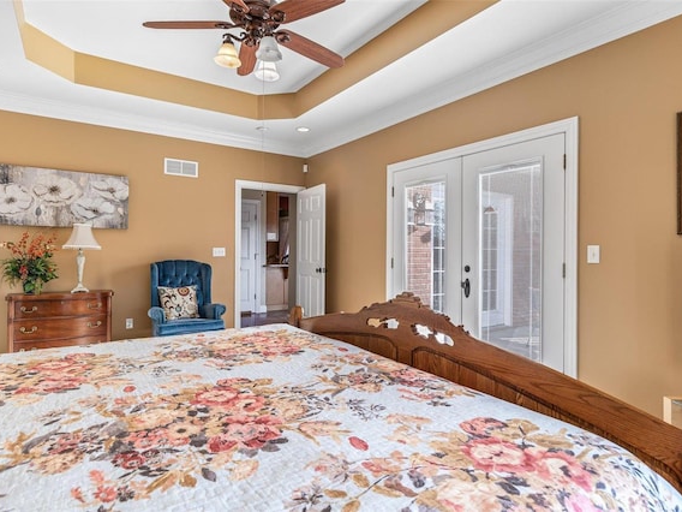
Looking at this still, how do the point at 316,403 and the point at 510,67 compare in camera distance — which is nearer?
the point at 316,403

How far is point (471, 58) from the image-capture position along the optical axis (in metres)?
2.82

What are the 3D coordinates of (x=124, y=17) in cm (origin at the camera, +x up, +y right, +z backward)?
(173, -157, -281)

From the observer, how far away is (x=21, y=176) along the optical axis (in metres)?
3.66

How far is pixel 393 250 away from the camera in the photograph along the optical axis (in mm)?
3943

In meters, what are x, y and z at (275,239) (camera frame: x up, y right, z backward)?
(0.33, -1.33, -7.89)

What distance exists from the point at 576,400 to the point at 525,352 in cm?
184

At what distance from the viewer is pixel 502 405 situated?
1153mm

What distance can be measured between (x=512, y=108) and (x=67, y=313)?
415 centimetres

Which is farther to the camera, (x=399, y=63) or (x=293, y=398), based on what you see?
(x=399, y=63)

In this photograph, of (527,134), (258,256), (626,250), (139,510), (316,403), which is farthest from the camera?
(258,256)

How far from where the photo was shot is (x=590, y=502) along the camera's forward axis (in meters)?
0.74

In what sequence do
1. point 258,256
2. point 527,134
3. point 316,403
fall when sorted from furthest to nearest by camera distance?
point 258,256 > point 527,134 > point 316,403

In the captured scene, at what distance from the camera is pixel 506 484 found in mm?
746

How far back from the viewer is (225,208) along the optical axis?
15.8ft

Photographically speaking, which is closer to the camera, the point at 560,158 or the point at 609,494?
the point at 609,494

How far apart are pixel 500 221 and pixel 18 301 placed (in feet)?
13.3

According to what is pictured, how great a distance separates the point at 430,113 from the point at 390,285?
1.69 m

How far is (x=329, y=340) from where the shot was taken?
6.60ft

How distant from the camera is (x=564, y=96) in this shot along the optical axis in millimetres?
2563

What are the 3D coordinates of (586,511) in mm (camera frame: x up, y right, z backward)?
(-472, 455, -720)

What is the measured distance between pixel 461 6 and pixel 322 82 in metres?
1.63

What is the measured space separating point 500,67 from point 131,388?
10.1 feet
